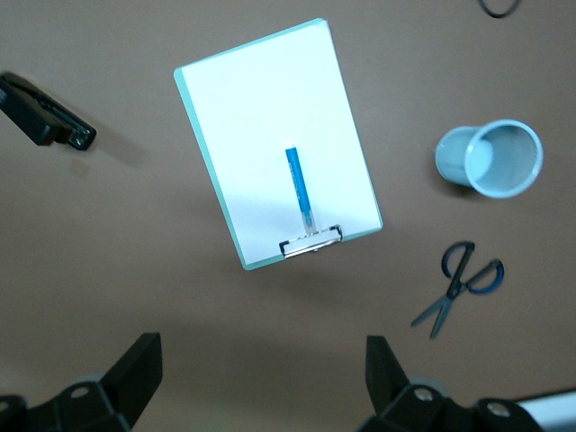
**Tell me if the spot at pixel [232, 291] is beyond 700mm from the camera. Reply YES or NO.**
NO

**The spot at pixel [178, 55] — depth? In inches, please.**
19.0in

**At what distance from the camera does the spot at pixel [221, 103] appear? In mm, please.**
493mm

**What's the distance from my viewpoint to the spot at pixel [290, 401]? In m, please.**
0.580m

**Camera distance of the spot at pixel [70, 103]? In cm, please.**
49.9cm

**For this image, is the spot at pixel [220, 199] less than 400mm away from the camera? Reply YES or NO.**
NO

